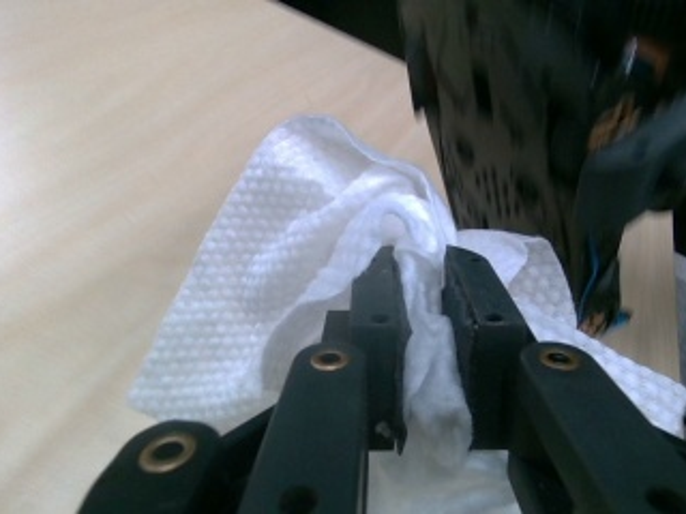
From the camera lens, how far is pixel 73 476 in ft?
0.497

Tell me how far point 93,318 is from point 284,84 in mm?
226

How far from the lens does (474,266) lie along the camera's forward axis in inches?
3.71

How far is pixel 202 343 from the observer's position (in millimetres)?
139

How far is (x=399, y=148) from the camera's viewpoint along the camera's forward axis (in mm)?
324

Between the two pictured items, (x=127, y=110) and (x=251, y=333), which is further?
(x=127, y=110)

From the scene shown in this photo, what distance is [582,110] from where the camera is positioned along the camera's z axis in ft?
0.319

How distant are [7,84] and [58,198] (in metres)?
0.103

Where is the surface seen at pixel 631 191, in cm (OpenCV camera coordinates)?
(6.4, -1.5, 9.9)

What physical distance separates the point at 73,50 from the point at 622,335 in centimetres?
38.3

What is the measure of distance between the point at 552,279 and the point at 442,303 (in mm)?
33

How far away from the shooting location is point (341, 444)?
0.054 meters

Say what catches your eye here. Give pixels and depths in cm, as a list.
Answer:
- crumpled white wipe [273,283]: 13.0 cm

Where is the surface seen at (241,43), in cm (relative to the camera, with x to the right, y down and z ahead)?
(-8.0, -16.9, 37.4)

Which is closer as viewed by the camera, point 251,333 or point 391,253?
point 391,253

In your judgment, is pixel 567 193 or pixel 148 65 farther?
pixel 148 65

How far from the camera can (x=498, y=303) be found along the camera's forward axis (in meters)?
0.080

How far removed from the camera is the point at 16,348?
0.175m
